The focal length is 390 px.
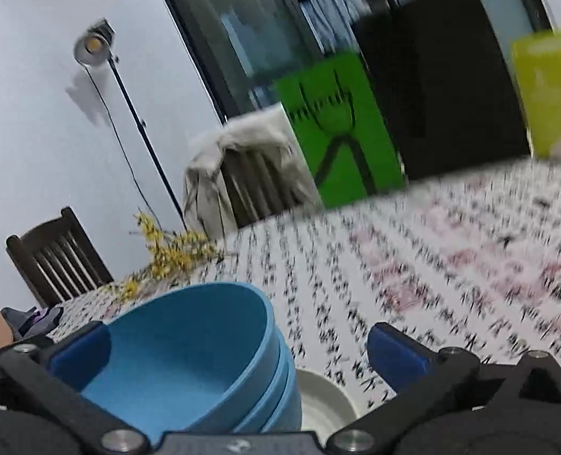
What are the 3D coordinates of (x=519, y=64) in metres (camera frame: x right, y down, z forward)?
(0.410, -0.271, 0.534)

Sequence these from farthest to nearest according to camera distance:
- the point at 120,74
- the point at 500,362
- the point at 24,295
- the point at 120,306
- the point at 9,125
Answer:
the point at 120,74 → the point at 9,125 → the point at 24,295 → the point at 120,306 → the point at 500,362

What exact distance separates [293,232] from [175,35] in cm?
179.5

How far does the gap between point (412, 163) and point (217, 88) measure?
1736 mm

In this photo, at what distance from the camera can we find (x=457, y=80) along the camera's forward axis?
2.054 ft

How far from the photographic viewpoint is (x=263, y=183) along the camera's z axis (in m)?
1.56

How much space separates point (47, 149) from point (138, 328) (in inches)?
60.89

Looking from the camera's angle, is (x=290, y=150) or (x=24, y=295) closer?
(x=24, y=295)

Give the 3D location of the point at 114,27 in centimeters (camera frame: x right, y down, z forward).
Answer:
(-95.7, -120.3, 198.2)

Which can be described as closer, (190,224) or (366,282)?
(366,282)

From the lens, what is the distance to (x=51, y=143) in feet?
4.96

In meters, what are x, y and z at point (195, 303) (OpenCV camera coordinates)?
(-0.060, 0.055, 0.274)

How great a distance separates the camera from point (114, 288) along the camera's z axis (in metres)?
0.90

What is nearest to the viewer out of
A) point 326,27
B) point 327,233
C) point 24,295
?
point 327,233

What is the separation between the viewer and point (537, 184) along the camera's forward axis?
503 mm

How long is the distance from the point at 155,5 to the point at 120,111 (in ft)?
2.27

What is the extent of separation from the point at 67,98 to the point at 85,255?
3.057ft

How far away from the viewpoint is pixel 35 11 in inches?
64.15

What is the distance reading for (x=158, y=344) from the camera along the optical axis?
0.28m

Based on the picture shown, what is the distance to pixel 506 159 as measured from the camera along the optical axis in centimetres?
64.1

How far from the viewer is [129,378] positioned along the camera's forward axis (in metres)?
0.26

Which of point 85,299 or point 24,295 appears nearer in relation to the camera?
point 85,299

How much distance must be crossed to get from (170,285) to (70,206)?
1016 mm
